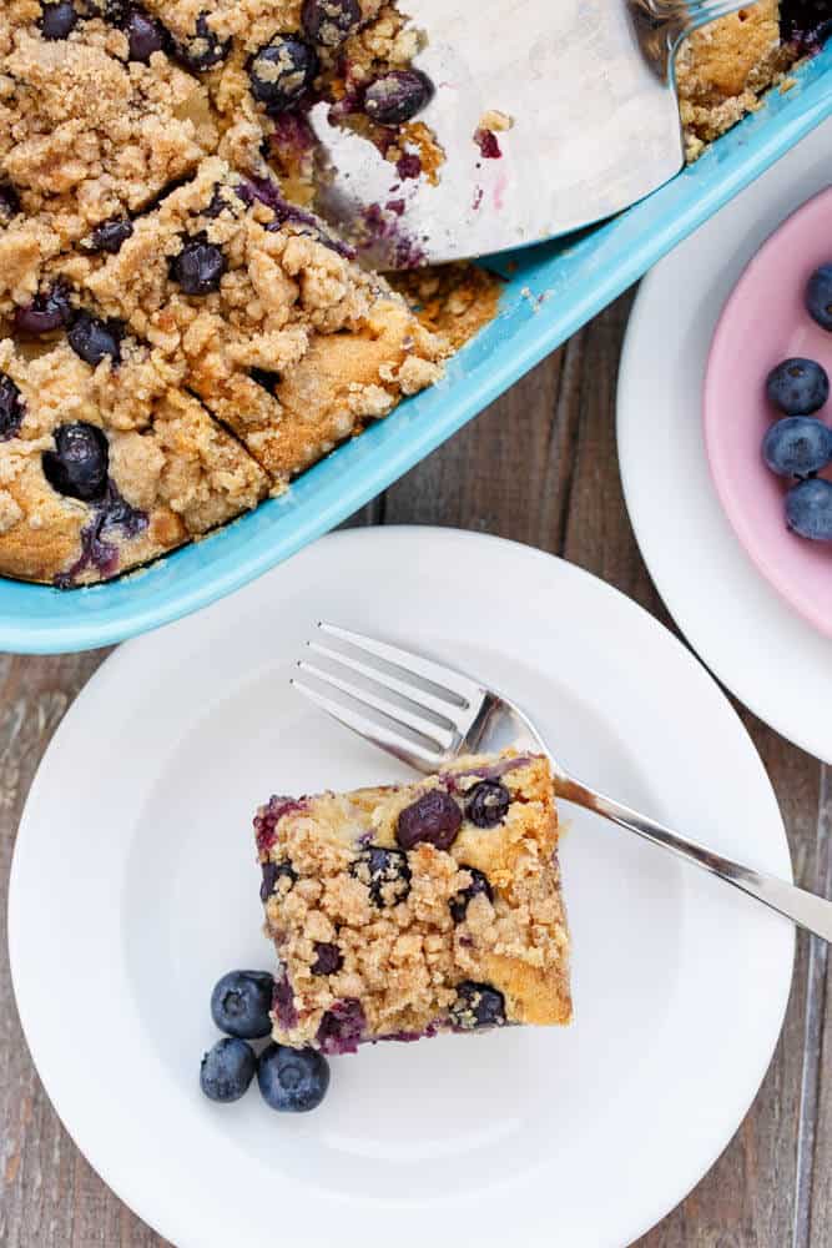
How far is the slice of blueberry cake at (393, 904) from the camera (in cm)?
69.2
